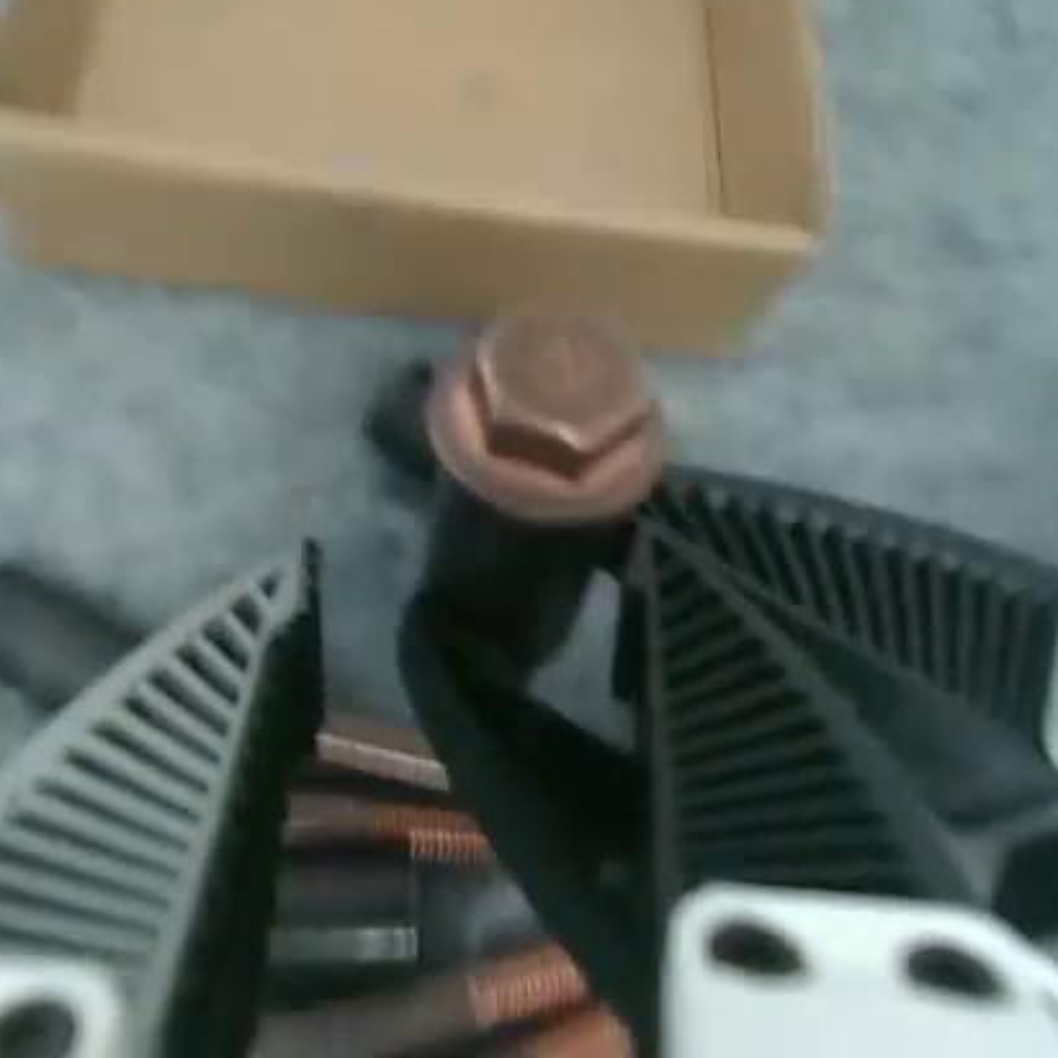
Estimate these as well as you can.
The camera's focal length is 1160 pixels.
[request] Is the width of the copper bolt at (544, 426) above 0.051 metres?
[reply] no
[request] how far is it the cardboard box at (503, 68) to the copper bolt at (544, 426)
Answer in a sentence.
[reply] The copper bolt at (544, 426) lies at a distance from the cardboard box at (503, 68) of about 0.168 metres.
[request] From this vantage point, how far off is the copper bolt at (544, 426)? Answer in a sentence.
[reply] Measured from the camera, the copper bolt at (544, 426) is 0.106 metres away.
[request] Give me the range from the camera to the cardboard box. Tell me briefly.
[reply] The camera depth at the cardboard box is 0.255 metres.
